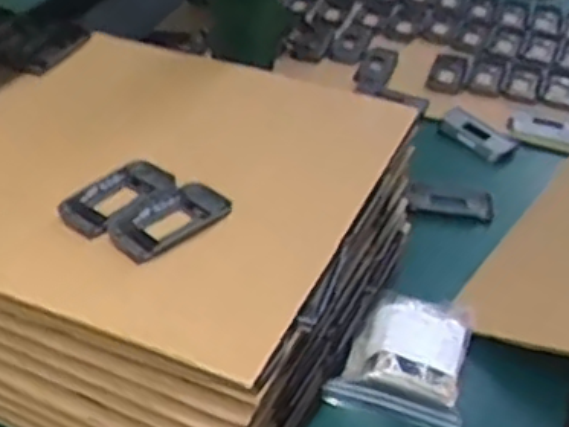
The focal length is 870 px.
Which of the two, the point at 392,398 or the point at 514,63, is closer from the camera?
the point at 392,398

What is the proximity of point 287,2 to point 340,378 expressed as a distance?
588 mm

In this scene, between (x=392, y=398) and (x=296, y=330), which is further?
(x=392, y=398)

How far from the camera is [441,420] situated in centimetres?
56.6

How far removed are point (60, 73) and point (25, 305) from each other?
0.835 feet

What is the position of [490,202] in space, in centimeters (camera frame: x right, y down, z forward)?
(17.6, -1.0, 75.5)

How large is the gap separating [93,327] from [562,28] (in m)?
0.732

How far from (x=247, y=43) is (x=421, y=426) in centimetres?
41.1

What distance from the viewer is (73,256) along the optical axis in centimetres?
50.9

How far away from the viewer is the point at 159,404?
1.556ft

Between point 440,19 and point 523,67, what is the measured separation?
5.35 inches

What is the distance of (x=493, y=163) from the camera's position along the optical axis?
805 millimetres

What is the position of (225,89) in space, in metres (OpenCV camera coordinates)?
(-0.047, -0.098, 0.680)

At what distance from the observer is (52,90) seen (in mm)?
663

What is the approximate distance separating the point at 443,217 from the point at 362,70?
242 millimetres

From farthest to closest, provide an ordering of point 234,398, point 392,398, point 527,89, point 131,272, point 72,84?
1. point 527,89
2. point 72,84
3. point 392,398
4. point 131,272
5. point 234,398

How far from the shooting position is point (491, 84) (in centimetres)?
90.0

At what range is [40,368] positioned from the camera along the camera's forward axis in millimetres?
504

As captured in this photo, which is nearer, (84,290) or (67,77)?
(84,290)

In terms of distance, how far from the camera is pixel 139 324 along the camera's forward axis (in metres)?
0.463

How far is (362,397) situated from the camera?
1.899 feet

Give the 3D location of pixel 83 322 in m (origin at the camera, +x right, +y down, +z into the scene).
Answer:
(-0.110, 0.060, 0.470)

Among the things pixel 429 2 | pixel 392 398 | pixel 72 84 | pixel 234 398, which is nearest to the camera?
pixel 234 398
